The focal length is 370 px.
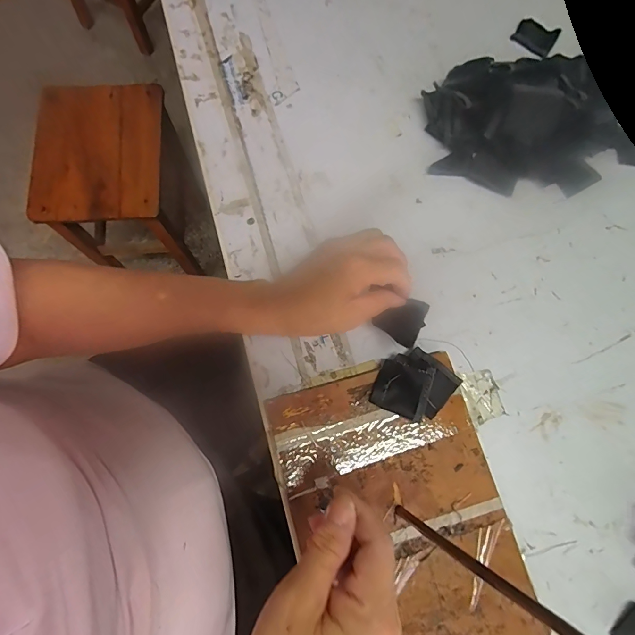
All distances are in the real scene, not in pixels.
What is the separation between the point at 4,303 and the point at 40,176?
27.04 inches

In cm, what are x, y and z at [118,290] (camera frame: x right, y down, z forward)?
(-14.6, -2.0, 27.4)

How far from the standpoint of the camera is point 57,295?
0.844ft

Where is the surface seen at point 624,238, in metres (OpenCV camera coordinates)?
(0.342, -0.088, 0.416)

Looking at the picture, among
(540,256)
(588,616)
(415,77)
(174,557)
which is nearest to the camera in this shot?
(174,557)

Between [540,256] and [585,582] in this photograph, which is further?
[540,256]

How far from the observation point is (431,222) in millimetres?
407

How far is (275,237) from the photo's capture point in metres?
0.395

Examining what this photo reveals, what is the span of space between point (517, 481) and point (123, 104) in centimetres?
95.5

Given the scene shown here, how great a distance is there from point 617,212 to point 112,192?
2.702ft

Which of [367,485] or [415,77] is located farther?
[415,77]

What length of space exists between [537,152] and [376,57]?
224mm

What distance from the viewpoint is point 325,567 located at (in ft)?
0.645

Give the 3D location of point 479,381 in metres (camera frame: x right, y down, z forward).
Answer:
(0.159, 0.063, 0.365)

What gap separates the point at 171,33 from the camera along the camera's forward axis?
46.2 cm

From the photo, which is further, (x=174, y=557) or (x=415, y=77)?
(x=415, y=77)

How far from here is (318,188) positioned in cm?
41.2

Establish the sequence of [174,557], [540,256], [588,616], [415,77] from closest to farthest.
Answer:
[174,557] < [588,616] < [540,256] < [415,77]

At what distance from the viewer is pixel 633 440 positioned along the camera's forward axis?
357mm

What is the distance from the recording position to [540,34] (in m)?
0.483

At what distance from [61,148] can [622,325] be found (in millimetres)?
994

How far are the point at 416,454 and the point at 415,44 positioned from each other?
1.582ft

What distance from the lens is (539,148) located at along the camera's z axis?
41.3 centimetres
